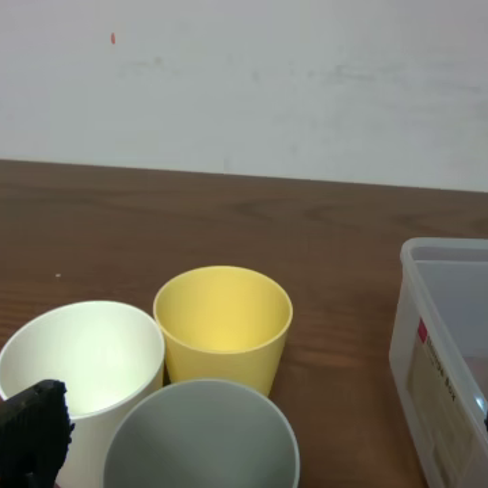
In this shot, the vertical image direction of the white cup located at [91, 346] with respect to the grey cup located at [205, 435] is up.
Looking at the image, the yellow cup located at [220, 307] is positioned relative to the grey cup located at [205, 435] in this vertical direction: up.
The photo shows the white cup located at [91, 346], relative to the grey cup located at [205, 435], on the left.
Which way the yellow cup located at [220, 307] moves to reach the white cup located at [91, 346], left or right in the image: left.
